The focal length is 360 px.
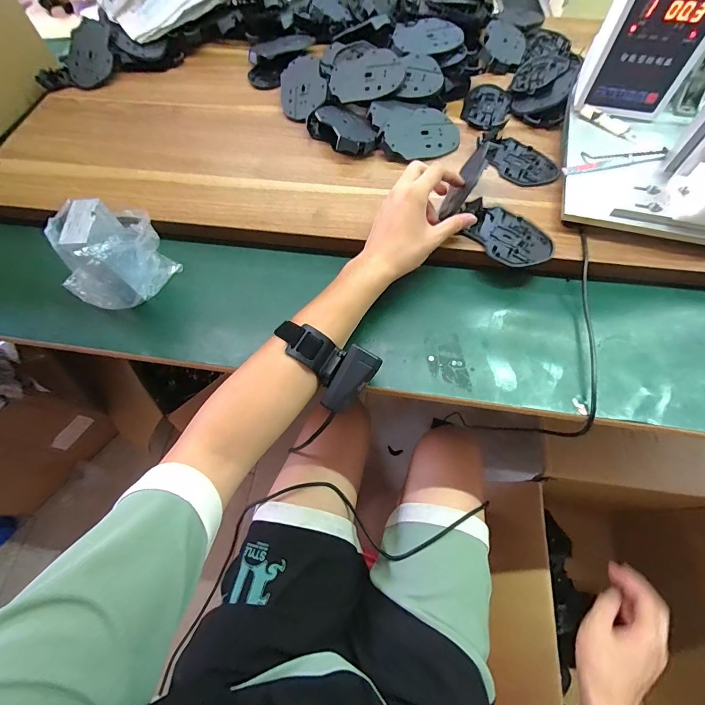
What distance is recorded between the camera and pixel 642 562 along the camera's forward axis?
920mm

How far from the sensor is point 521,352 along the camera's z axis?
1.333 ft

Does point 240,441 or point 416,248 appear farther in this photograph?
point 416,248

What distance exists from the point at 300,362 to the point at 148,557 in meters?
0.19

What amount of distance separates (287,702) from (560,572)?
0.86 meters

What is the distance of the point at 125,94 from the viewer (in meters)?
0.63

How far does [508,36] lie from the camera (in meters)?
0.62

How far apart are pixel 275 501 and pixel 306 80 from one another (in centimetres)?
63.7

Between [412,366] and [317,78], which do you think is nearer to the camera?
[412,366]

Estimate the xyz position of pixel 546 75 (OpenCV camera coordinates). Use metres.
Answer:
(0.305, -0.434, 0.565)

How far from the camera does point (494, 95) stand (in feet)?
1.89

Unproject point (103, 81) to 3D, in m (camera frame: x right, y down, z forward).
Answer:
(-0.439, -0.476, 0.634)

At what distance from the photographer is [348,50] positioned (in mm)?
597

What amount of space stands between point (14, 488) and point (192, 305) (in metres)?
0.89

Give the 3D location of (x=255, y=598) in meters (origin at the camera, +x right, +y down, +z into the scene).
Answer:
(-0.114, 0.289, 0.423)

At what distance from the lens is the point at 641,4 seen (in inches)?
16.12

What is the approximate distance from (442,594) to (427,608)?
0.02 meters

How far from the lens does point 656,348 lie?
40.4 cm

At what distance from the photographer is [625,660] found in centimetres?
37.7

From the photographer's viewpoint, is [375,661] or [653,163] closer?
[375,661]

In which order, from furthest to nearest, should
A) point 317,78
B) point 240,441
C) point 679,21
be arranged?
point 317,78 > point 679,21 > point 240,441

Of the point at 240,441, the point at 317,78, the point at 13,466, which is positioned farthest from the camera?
the point at 13,466

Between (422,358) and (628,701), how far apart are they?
40.0 cm
